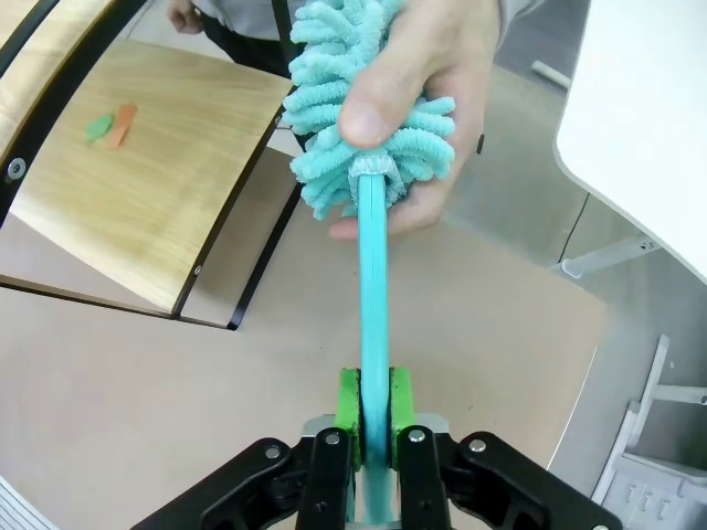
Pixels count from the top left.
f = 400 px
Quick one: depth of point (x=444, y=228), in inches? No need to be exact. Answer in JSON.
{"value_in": 17}
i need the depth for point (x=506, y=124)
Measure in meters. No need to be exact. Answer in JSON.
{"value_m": 1.41}
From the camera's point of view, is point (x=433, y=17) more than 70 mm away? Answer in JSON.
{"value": true}
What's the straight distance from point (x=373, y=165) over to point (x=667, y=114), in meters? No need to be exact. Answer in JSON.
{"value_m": 0.68}
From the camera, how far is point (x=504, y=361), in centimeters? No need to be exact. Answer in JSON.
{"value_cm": 42}
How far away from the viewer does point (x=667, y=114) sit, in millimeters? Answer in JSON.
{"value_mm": 489}
